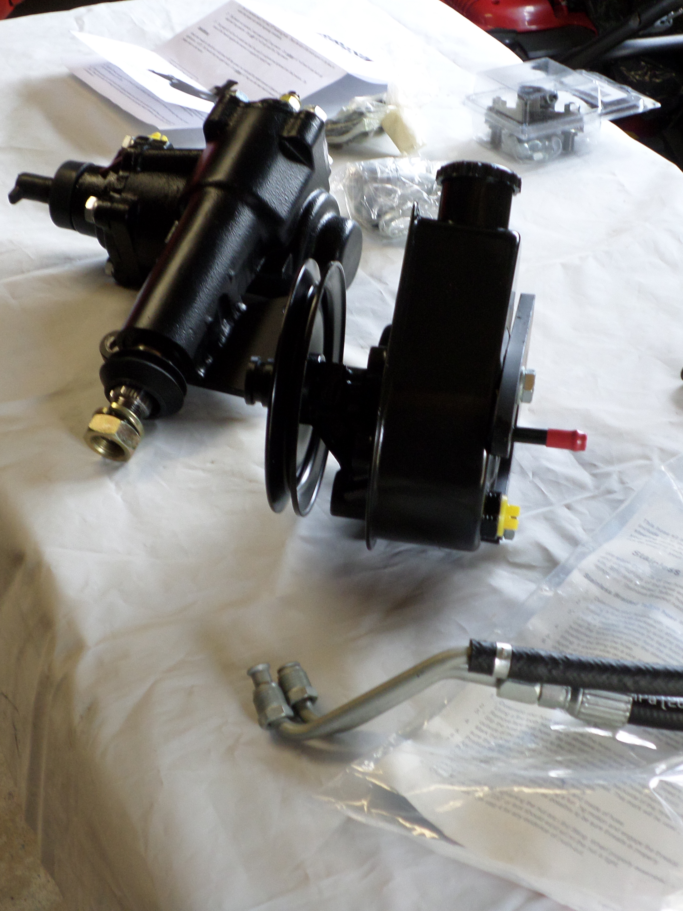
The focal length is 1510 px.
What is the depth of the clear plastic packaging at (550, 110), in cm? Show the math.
Edge pixels: (477, 137), (651, 99)
Actual size ≈ 18.2 cm
Size in the image = √((651 − 477)² + (137 − 99)²) = 178 px
Depth = focal length × actual size / size in the image = 1510 × 18.2 / 178 = 154.4 cm
